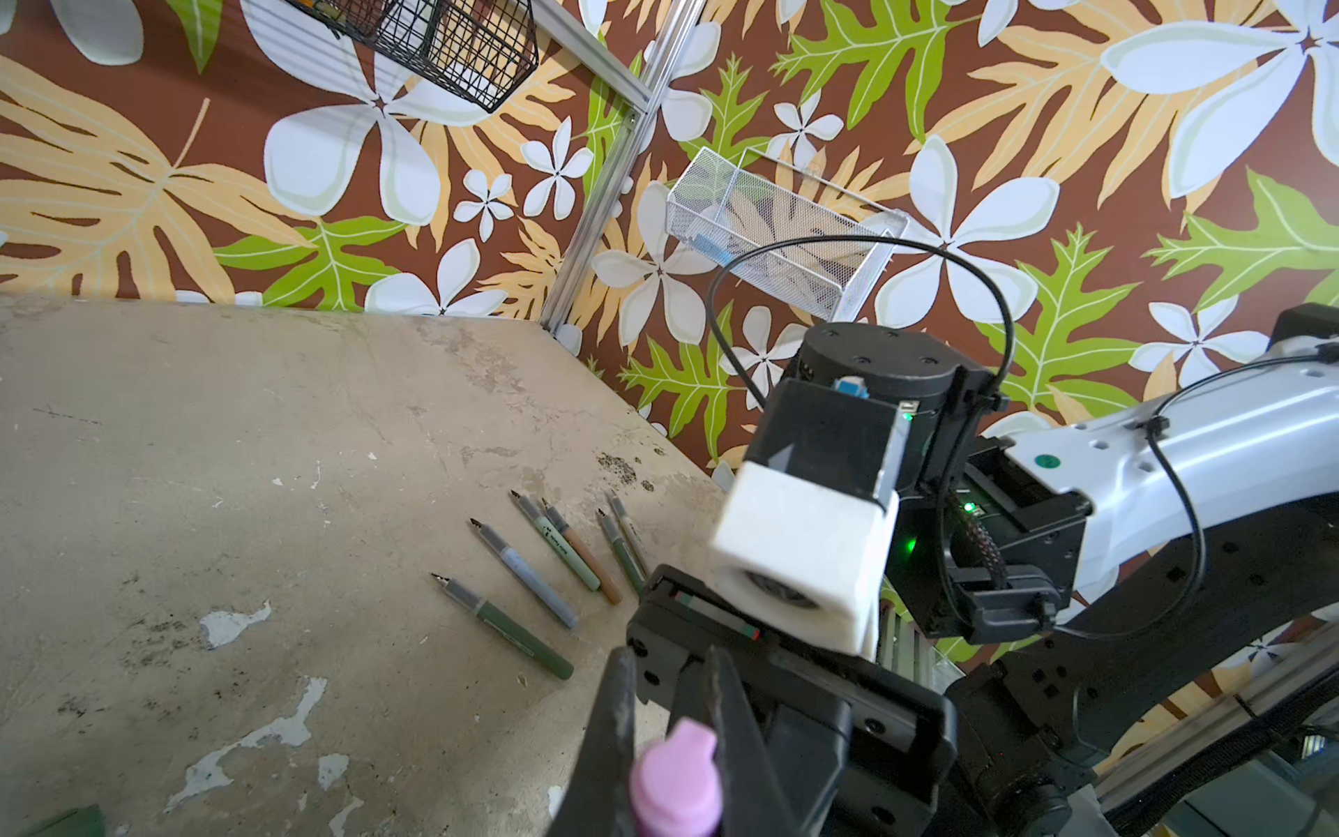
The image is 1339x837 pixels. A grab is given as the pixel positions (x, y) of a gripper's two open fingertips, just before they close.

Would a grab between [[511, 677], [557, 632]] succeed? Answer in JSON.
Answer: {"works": true}

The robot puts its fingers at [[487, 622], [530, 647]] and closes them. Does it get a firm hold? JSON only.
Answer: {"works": false, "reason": "too_narrow"}

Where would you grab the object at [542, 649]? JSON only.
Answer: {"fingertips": [[494, 654], [521, 617]]}

